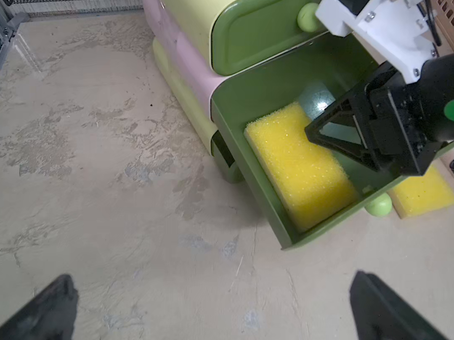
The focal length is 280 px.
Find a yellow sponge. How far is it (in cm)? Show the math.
Pixel: (420, 195)
Endpoints: (395, 209), (446, 183)
Size in pixels = √((446 − 395)² + (209 − 183)²) = 57 px
Real size ≈ 7.1 cm
Distance = focal length × real size / size in pixels = 280 × 7.1 / 57 = 34.9 cm
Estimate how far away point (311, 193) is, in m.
0.27
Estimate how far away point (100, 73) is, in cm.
49.2
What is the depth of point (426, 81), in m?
0.19
